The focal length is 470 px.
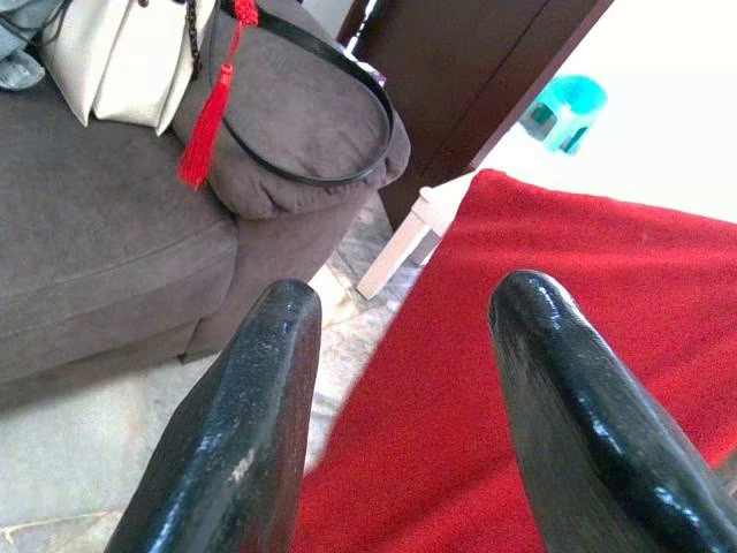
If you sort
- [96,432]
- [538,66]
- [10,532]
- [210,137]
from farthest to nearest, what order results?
[538,66] > [96,432] > [10,532] > [210,137]

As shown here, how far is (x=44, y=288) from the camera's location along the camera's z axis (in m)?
0.446

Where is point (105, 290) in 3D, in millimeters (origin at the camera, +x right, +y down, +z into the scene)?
(-284, 15, 490)

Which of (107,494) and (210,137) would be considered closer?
(210,137)

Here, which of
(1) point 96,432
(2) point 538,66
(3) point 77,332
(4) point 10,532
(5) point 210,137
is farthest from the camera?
(2) point 538,66

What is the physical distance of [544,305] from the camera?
86 mm

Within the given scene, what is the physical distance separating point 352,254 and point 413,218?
1.039ft

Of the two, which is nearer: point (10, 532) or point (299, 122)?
point (299, 122)

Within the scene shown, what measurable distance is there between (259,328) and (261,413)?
0.066 feet

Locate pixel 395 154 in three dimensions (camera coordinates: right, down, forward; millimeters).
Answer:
(31, -167, 635)

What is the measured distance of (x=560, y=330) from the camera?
0.076m

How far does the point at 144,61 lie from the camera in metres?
0.515

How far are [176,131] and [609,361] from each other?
2.050 feet

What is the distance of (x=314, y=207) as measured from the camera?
0.587m

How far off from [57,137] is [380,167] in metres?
0.368

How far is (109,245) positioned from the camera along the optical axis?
0.482 m

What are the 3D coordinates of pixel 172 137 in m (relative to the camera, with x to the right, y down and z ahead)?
(-0.258, -0.179, 0.592)

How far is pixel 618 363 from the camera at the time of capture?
69 mm

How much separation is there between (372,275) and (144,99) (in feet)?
2.436

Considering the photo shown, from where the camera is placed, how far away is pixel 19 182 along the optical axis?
1.457ft

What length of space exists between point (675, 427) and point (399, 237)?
106.5cm

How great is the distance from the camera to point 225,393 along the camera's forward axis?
63 mm

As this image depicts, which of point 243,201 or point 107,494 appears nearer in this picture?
point 243,201
